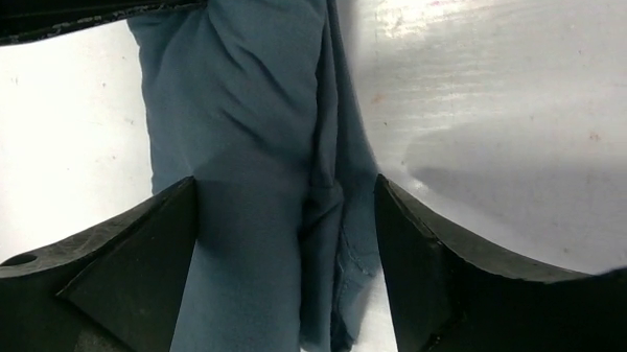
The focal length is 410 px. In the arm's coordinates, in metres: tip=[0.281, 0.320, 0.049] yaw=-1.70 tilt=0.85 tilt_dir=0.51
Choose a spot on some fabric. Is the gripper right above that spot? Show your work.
Fabric: at (252, 108)
Where the gripper would land: (313, 174)
Offset right in the image ≈ -0.014 m
Offset up in the image ≈ 0.027 m
Image right, in the arm's axes = (cos(yaw), sin(yaw)) = (cos(-1.70), sin(-1.70)) = (-0.129, -0.992)
Image up, in the arm's axes = (-sin(yaw), cos(yaw)) = (0.992, -0.129)
Move = offset right × image right + offset up × image up = -0.014 × (-0.129, -0.992) + 0.027 × (0.992, -0.129) = (0.029, 0.010) m
Goal = tip + move = (0.281, 0.320) + (0.029, 0.010) = (0.310, 0.330) m
Distance to move = √(0.029² + 0.010²) = 0.031 m
Lined up (within 0.02 m)? 0.031 ≥ 0.02, so no
